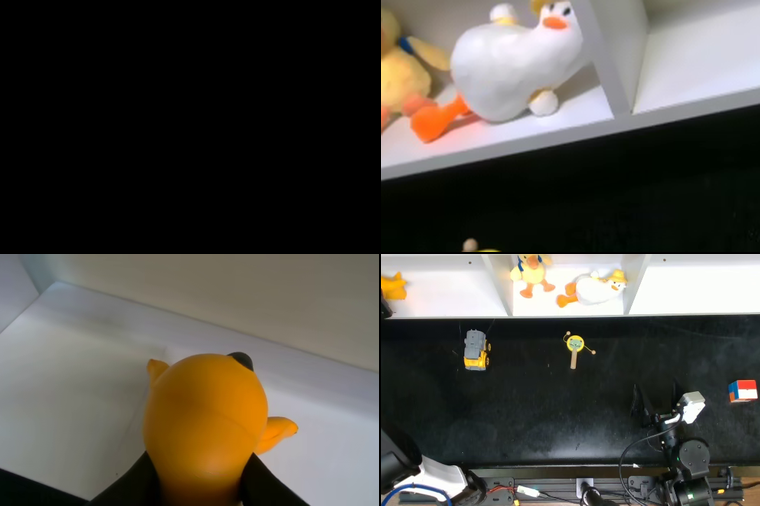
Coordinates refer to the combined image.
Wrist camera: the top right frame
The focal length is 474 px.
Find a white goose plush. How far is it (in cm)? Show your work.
Position in the image: (511, 59)
Opposite edges: (478, 26), (510, 118)
Span in pixels = √((510 - 478)² + (118 - 26)²) = 97 px
Physical span ≈ 7.6 cm
Depth = focal length · physical span / span in pixels = 474 · 7.6 / 97 = 37.1 cm
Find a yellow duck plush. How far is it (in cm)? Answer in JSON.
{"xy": [381, 66], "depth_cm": 46.0}
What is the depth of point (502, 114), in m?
0.367
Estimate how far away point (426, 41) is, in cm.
51.4
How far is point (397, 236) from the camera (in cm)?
46.1
